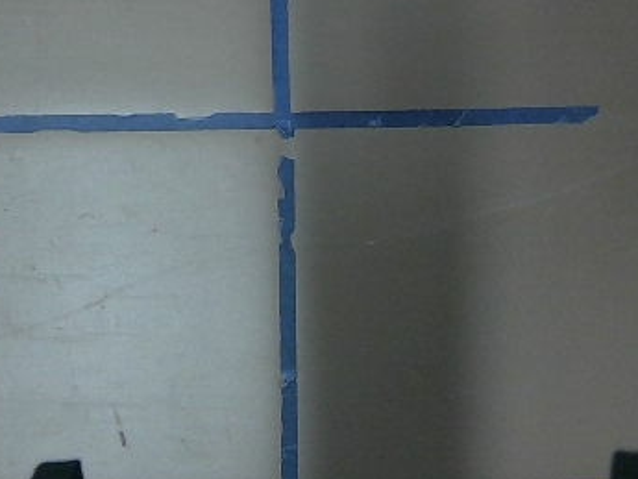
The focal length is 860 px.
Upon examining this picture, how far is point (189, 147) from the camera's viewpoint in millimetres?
499

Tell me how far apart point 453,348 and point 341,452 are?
3.75 inches

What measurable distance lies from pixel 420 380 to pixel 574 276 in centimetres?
11.3

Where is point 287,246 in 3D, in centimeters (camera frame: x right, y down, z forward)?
(-1.9, 0.4, 51.7)

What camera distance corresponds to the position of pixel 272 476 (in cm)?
54.8

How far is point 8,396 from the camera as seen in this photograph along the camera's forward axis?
52.5 centimetres

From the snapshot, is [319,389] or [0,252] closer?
[0,252]

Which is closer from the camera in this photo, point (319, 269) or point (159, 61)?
point (159, 61)

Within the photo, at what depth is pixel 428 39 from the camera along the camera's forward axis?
0.495m

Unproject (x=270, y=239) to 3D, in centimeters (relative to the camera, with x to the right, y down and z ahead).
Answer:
(-2.9, 0.0, 51.5)

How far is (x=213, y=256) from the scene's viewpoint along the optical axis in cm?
51.5

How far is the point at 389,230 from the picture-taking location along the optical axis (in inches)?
20.43

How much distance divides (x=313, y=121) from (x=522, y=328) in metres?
0.181

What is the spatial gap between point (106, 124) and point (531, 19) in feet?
0.839

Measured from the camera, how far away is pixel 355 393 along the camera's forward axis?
540 mm

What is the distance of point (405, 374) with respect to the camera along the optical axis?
1.770 ft

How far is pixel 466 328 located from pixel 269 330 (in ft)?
0.396

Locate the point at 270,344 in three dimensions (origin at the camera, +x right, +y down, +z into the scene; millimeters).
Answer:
(-30, 64, 529)

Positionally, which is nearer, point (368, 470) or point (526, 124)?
point (526, 124)

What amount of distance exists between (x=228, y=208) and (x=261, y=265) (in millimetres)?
40

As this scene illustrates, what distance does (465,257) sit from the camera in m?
0.526
